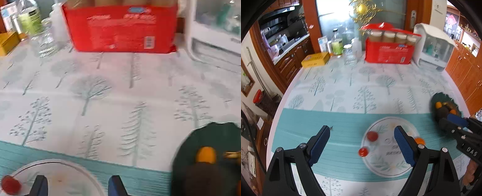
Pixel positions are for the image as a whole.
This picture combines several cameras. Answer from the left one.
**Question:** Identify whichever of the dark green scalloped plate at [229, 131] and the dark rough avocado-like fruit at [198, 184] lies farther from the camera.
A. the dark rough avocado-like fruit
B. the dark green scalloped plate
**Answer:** B

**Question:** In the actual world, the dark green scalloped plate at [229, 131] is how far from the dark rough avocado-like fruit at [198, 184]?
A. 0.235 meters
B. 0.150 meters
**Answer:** B

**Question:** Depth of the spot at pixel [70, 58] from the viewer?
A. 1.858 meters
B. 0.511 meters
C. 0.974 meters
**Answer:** B

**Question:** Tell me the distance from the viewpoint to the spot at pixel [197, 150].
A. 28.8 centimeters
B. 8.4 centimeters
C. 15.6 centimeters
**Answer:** A

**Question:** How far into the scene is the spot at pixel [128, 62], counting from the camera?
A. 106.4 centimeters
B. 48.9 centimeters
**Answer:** B

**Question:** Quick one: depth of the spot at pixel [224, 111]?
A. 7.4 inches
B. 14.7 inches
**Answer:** B

